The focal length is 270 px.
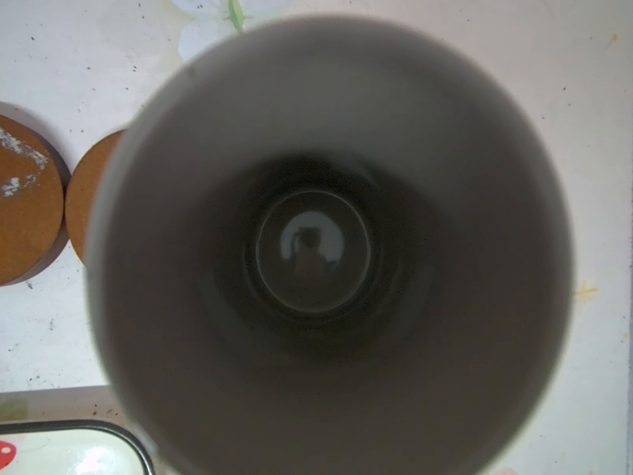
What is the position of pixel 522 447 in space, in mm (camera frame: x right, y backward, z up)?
(175, -225, -167)

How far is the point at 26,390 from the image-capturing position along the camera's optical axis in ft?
0.578

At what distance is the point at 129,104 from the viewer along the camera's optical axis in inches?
7.52

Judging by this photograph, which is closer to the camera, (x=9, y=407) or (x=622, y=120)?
(x=9, y=407)

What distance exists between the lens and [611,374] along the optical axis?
23.7cm

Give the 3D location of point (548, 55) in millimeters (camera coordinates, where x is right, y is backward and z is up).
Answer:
(190, -235, 139)

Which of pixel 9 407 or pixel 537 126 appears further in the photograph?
pixel 537 126

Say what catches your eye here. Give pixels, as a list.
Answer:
- grey mug (312, 254)

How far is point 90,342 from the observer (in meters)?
0.183

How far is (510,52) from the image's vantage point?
0.230m

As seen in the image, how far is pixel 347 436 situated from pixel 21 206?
0.239 meters

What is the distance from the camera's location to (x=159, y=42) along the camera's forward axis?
19.5 centimetres

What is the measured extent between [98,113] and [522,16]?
33.5 cm

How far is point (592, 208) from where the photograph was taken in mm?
237

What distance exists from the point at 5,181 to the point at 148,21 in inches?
5.51

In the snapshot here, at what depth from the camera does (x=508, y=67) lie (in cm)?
23.0

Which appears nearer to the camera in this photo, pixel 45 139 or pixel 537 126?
pixel 45 139

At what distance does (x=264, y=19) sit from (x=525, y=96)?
0.216 m
